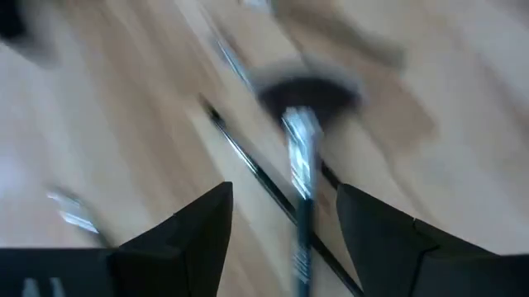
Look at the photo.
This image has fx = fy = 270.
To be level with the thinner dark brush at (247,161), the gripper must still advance 6.5 cm.
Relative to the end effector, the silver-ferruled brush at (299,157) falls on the right.
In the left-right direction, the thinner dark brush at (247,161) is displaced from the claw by 2.3 cm to the left.
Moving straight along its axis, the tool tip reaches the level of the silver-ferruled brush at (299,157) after 6.1 cm.
